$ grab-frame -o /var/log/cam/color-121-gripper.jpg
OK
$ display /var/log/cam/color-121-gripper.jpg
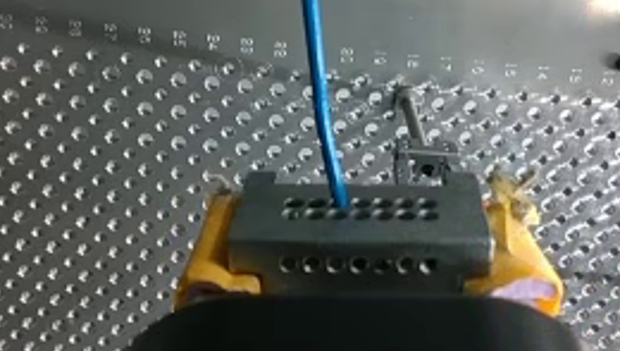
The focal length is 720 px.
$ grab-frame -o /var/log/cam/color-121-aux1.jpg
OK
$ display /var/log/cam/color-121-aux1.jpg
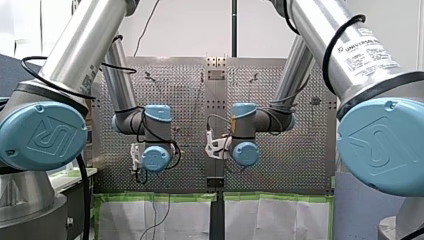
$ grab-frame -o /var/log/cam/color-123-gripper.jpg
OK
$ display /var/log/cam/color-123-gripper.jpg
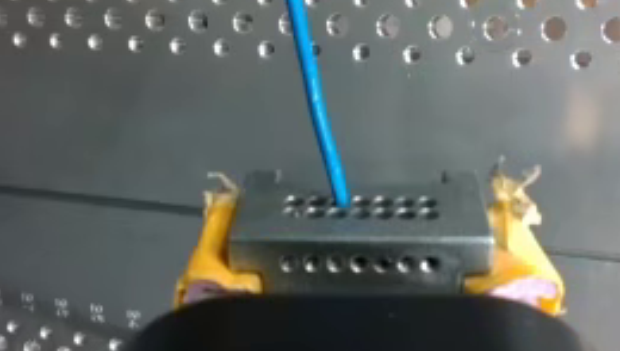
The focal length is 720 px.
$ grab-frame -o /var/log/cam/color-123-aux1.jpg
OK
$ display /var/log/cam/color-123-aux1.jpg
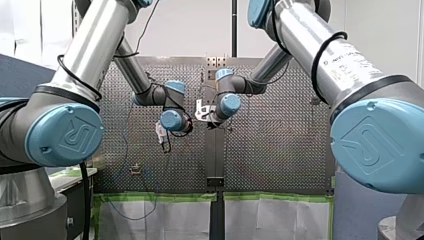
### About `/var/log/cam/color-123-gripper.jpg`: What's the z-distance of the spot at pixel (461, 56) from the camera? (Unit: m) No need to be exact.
Around 0.27 m

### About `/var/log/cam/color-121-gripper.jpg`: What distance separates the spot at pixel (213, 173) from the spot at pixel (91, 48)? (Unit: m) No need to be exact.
Around 0.11 m

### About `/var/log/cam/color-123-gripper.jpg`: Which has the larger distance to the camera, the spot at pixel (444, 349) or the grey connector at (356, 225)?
The grey connector at (356, 225)

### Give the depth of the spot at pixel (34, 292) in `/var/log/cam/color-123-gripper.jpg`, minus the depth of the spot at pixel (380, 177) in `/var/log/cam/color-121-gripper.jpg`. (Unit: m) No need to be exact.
-0.12 m

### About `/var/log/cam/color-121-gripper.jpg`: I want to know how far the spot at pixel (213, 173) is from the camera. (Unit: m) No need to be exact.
Around 0.49 m

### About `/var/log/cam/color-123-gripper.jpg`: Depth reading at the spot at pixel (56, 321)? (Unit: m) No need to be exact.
Around 0.36 m

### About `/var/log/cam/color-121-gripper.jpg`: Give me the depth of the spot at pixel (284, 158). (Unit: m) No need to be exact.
Around 0.49 m

